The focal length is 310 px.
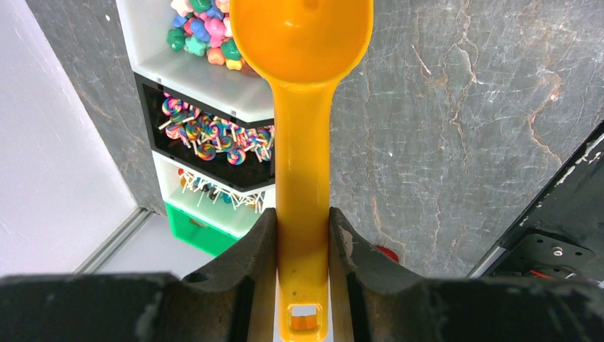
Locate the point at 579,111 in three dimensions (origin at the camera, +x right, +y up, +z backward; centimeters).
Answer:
(23.9, 5.1, -26.2)

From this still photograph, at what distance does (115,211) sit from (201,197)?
379 millimetres

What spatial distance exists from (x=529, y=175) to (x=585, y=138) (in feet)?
0.193

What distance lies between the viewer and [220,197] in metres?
0.522

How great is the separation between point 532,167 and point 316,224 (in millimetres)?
296

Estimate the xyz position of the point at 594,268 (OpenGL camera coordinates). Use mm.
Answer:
(342, -114, -355)

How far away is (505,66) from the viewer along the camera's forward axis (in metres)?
0.262

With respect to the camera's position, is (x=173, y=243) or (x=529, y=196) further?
(x=173, y=243)

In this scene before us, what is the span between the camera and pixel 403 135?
1.140 ft

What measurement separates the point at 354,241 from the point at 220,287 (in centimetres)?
4.9

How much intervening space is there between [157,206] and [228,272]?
28.96 inches

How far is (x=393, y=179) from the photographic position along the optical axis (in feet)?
1.300

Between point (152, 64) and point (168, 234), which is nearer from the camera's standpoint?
point (152, 64)

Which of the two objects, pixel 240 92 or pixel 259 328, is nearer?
pixel 259 328

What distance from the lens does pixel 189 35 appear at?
0.347m

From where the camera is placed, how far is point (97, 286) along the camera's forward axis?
33 millimetres

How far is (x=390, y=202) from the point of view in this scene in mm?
425

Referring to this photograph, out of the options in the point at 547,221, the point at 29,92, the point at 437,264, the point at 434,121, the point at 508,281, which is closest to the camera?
the point at 508,281

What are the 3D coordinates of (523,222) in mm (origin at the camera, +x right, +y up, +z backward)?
(261, -61, -360)

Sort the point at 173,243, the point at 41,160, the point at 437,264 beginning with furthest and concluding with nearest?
the point at 173,243 → the point at 41,160 → the point at 437,264

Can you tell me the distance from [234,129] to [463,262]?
37.5cm

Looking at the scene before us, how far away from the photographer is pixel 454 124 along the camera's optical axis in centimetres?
31.4

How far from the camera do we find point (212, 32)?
0.321m
